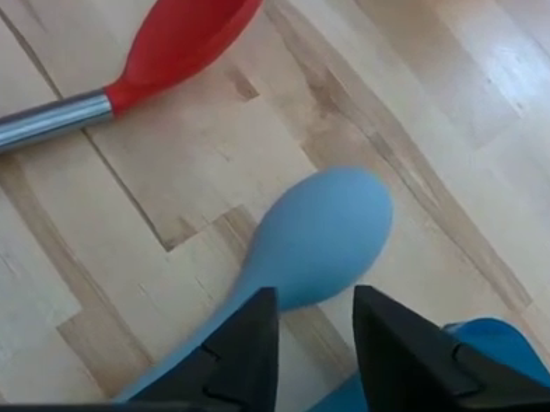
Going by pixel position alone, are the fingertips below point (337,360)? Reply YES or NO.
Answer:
NO
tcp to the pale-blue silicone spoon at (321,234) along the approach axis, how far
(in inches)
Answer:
4.4 in
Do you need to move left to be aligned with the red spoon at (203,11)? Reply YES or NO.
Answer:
YES
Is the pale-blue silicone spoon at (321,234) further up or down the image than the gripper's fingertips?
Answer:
up
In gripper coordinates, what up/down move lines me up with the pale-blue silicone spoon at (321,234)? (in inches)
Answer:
down 0.9 in
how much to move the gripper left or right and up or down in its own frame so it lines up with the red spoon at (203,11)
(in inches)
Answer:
left 1.8 in, up 3.1 in
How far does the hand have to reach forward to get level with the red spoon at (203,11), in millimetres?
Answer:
138 mm
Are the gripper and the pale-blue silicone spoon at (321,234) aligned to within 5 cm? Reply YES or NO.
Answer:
YES
